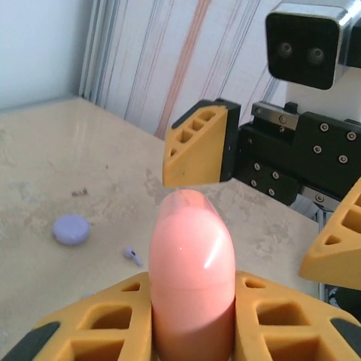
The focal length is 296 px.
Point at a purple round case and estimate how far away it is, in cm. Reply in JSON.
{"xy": [71, 229], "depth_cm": 40.7}
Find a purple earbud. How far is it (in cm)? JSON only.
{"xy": [131, 255], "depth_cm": 42.3}
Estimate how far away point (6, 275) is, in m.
0.344
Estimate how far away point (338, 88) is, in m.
0.173
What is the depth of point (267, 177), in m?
0.213
